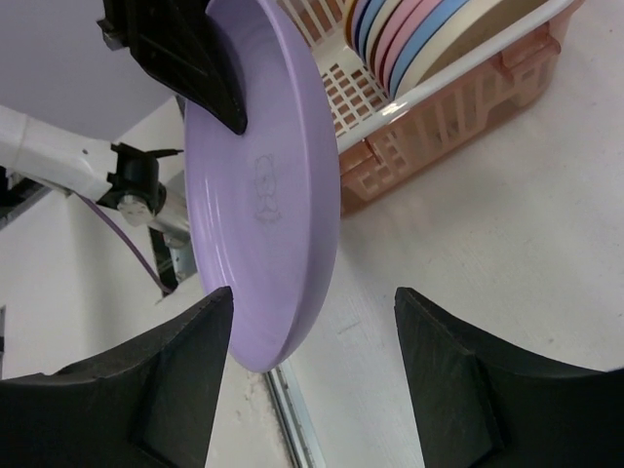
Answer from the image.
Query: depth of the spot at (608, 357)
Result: About 34.3 cm.
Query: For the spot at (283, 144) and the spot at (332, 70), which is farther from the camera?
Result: The spot at (332, 70).
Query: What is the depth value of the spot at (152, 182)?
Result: About 50.4 cm.
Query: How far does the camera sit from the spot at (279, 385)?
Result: About 46.3 cm.
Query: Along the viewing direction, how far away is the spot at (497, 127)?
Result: About 46.1 cm.
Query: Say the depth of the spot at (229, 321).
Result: About 14.4 cm.
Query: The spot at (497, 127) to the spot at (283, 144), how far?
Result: About 36.0 cm.
